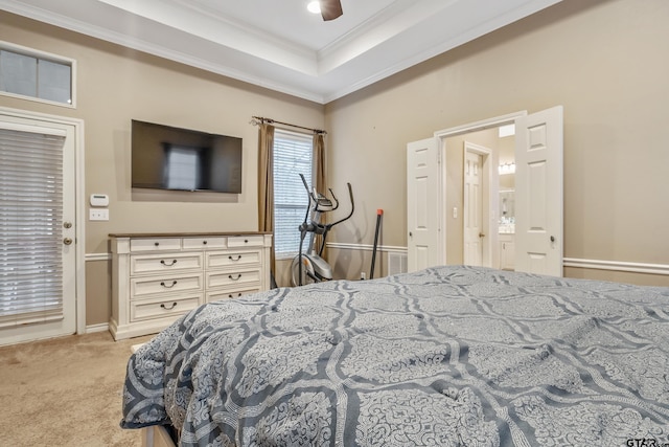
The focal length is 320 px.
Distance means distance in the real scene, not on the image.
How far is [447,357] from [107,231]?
3675mm

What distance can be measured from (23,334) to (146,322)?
1025 mm

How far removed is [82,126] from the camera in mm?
3180

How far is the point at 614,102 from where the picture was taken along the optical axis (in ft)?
8.39

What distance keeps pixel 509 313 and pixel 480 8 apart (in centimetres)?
304

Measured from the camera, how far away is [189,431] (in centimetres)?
85

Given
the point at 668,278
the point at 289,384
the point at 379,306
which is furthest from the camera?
the point at 668,278

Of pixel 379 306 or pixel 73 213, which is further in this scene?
pixel 73 213

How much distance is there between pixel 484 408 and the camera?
0.57m

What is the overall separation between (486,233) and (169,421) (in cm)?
518

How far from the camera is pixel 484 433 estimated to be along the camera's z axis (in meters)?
0.50

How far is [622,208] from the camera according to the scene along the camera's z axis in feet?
8.27

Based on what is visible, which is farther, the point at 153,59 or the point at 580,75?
the point at 153,59

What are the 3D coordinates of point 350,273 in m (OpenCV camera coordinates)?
(0.24, 0.74, 4.73)

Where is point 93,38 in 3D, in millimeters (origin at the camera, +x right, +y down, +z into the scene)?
(-2445, -1877, 3273)

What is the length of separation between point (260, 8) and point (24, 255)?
3.27 meters

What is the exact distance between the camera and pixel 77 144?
10.4 ft

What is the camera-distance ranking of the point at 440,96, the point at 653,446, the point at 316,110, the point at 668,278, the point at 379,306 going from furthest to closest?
1. the point at 316,110
2. the point at 440,96
3. the point at 668,278
4. the point at 379,306
5. the point at 653,446

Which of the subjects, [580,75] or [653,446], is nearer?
[653,446]

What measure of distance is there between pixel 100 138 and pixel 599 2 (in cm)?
469

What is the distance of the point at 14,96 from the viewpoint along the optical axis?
2.90m

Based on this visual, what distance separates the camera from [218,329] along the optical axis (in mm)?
1016

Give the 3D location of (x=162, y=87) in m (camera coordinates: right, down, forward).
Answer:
(-1.96, -1.55, 3.68)
